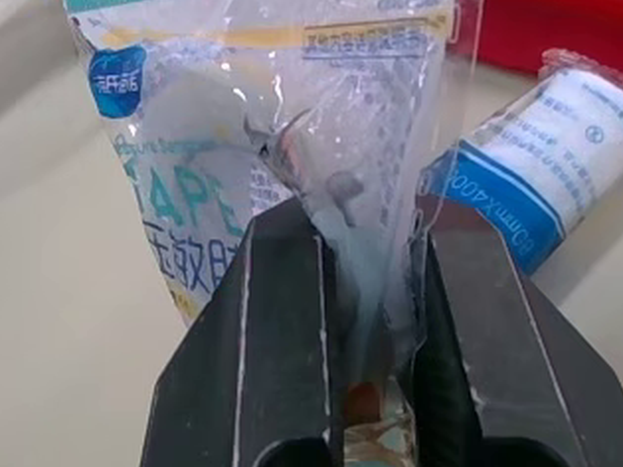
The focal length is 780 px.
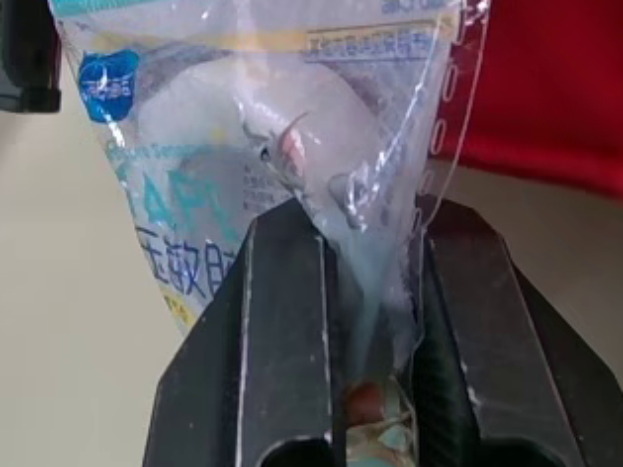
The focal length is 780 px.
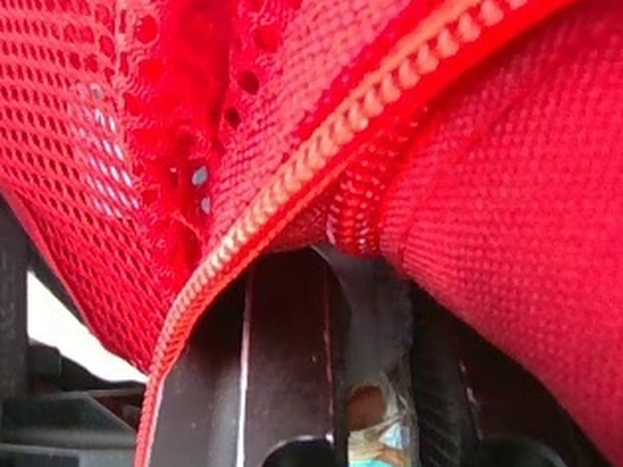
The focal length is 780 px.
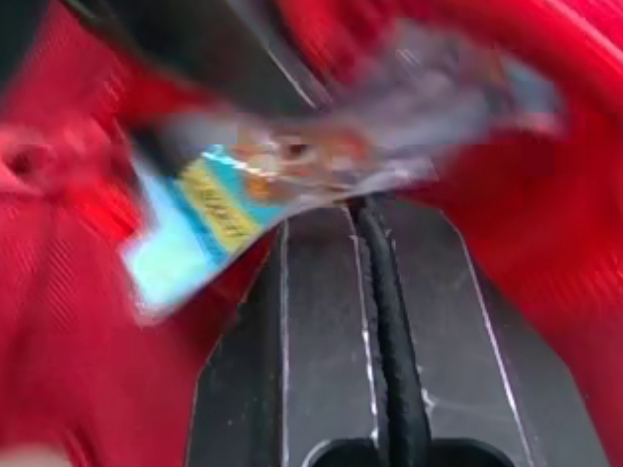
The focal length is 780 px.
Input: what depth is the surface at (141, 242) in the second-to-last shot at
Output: About 4.1 inches from the camera.
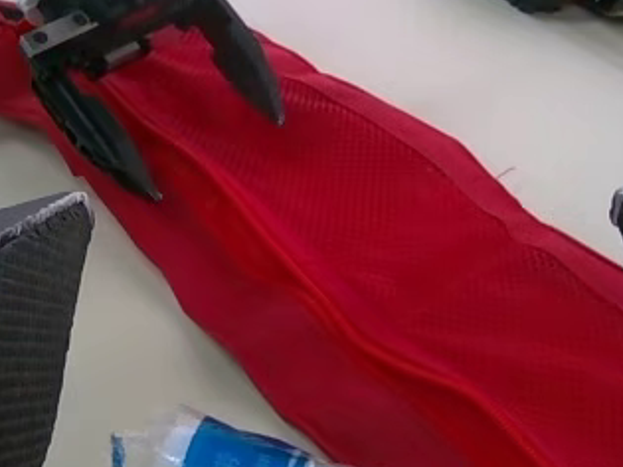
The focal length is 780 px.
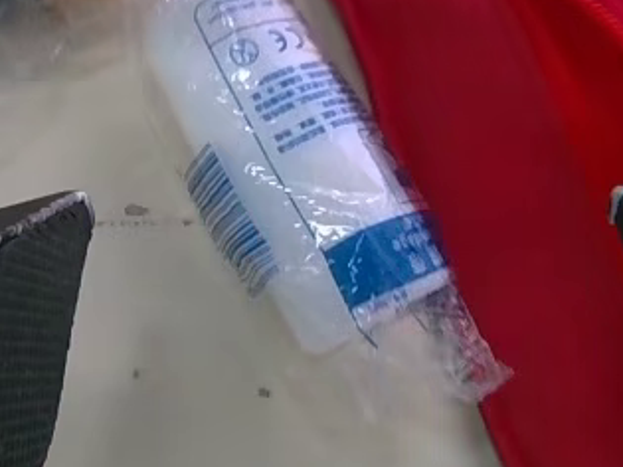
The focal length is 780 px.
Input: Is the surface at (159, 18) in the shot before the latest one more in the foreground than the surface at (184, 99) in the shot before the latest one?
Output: Yes.
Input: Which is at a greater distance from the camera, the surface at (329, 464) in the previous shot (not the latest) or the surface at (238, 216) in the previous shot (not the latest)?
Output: The farther one is the surface at (238, 216) in the previous shot (not the latest).
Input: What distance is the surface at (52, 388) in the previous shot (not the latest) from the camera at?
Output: It's about 3.4 inches away.
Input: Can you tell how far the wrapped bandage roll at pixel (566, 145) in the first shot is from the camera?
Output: Depth: 7.9 inches.
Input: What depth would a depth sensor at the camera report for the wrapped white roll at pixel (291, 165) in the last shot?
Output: Roughly 4.9 inches.
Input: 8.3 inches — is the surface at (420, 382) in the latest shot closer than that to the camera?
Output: Yes.
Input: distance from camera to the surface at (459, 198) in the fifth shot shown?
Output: Estimated at 14.3 inches.
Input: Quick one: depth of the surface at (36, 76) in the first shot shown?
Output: The camera is 13.5 inches from the surface at (36, 76) in the first shot shown.
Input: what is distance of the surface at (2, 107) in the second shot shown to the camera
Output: 5.8 inches, roughly.
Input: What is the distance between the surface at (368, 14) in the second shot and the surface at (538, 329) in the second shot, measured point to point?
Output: They're about 1.3 inches apart.
